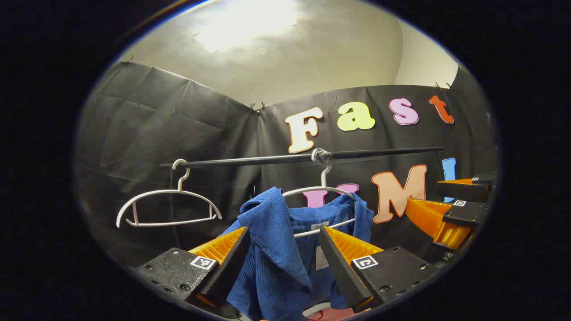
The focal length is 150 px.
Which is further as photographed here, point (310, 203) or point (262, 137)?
point (262, 137)

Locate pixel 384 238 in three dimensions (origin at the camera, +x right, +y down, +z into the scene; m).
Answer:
(0.526, 0.456, 0.516)

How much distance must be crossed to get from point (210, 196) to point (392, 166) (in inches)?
37.12

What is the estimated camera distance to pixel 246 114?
3.352 ft

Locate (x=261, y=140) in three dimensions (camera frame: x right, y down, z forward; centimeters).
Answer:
(-18.0, -19.5, 104.5)

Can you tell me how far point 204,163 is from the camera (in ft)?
0.940

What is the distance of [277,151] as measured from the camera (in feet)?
3.090

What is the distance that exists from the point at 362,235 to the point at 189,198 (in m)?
0.682

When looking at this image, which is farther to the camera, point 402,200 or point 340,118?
point 340,118

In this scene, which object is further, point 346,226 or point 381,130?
point 381,130

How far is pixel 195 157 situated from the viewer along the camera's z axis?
598 millimetres

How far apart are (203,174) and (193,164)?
415mm

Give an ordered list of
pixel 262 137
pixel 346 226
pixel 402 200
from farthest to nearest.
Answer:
pixel 262 137 > pixel 402 200 > pixel 346 226

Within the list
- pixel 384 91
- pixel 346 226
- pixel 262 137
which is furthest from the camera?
pixel 262 137

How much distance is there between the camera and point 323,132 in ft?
2.667

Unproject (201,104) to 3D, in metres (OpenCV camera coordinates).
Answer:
(-0.486, -0.389, 0.658)

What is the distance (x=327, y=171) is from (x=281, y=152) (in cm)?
66.1

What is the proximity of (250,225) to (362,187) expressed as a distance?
63.0cm

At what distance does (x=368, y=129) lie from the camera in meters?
0.678

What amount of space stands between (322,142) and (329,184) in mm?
280

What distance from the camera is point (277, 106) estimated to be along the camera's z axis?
106.8cm

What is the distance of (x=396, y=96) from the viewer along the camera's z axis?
61.7cm

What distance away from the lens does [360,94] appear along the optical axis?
2.443ft
